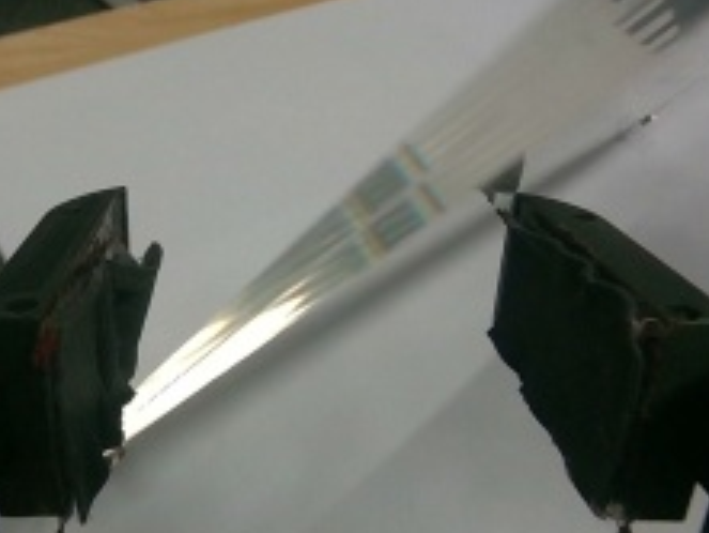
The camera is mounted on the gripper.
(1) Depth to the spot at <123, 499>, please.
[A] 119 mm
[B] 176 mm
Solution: B
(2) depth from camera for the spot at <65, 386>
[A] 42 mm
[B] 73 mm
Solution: B
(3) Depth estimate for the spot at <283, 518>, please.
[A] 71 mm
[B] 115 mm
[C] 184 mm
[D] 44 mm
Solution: C
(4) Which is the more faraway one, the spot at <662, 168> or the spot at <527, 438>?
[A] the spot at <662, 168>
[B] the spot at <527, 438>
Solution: A
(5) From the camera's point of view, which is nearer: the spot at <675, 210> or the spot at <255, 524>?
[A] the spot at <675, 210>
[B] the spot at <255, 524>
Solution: B
